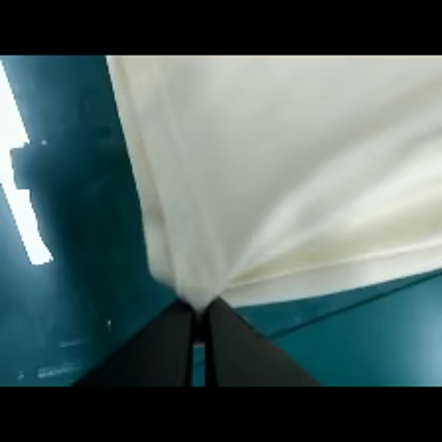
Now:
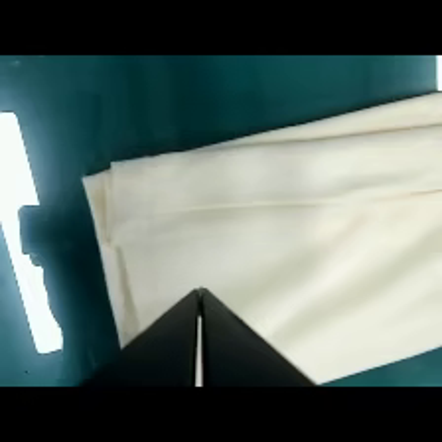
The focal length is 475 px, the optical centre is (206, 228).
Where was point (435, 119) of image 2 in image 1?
out of view
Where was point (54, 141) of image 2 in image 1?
out of view
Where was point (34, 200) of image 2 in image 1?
out of view
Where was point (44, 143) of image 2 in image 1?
out of view
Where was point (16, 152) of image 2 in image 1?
out of view
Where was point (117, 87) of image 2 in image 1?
out of view
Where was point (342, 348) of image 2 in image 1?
out of view
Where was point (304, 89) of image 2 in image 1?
out of view
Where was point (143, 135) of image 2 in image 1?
out of view
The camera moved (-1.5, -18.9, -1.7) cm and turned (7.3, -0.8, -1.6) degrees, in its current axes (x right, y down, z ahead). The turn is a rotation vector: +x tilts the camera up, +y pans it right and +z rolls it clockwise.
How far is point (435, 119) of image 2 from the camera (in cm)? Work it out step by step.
In image 1: out of view, so can't triangulate
Depth by eye ≈ 27.1 cm
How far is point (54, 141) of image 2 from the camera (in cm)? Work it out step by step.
In image 1: out of view, so can't triangulate
Depth by eye ≈ 22.8 cm
